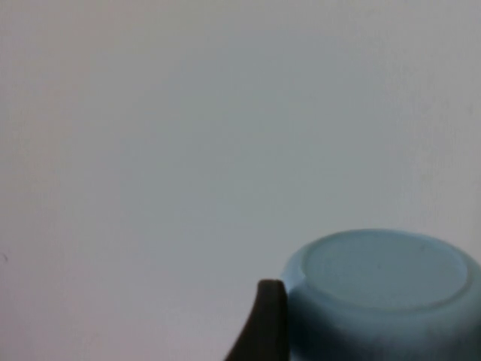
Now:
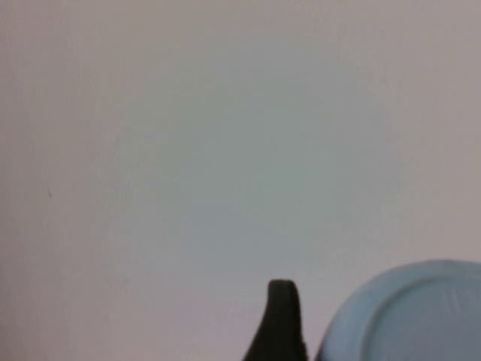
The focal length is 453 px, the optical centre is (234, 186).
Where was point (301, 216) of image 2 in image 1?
[244, 242]
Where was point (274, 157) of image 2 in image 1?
[210, 188]
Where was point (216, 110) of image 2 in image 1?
[145, 150]
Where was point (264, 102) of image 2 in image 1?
[191, 136]
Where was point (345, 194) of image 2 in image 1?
[283, 214]
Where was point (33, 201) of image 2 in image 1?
out of view
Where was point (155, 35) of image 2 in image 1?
[74, 84]
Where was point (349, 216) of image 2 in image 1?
[290, 235]
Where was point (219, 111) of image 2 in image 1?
[148, 151]
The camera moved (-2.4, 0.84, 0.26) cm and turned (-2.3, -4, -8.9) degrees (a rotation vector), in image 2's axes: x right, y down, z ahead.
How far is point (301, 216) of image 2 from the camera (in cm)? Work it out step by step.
Match in image 1: (244, 242)
Lens distortion: small
Corrected for the turn = (244, 242) rotated by (2.3, 4, 8.9) degrees = (268, 227)
Parallax in x = 268 - 301 = -33 px
Pixels from centre = 268 - 234 = 34 px
Depth = (focal length × move right - pixels from centre × move ahead) / parallax = (453 × (-2.4) - 34 × 0.26) / (-33) = (-1087.2 - 8.84) / (-33) = -1096.04 / (-33) = 33.2 cm
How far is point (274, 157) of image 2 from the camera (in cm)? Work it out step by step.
Match in image 1: (210, 188)
Lens distortion: small
Corrected for the turn = (210, 188) rotated by (2.3, 4, 8.9) degrees = (243, 169)
Parallax in x = 243 - 274 = -31 px
Pixels from centre = 243 - 234 = 9 px
Depth = (focal length × move right - pixels from centre × move ahead) / parallax = (453 × (-2.4) - 9 × 0.26) / (-31) = (-1087.2 - 2.34) / (-31) = -1089.54 / (-31) = 35.1 cm
